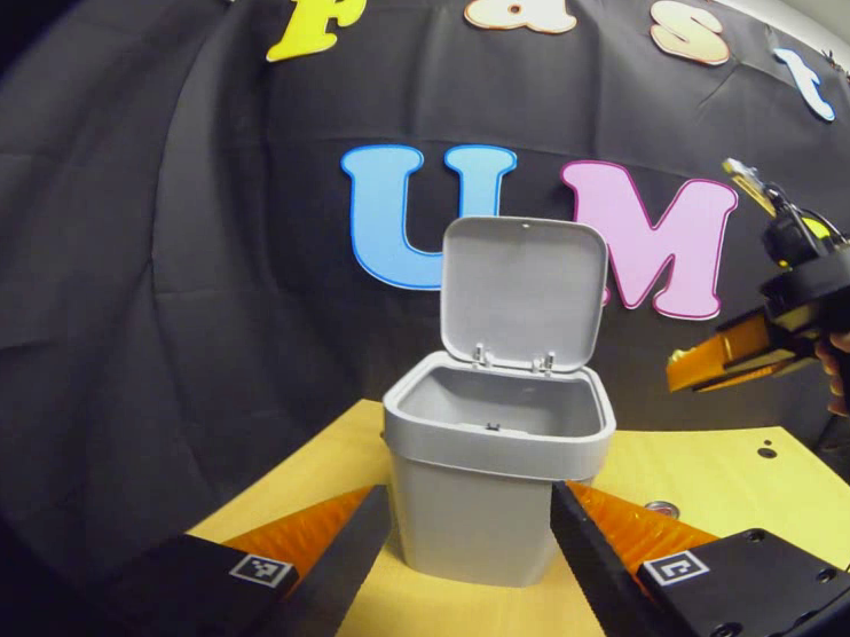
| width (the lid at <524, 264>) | 20 centimetres. |
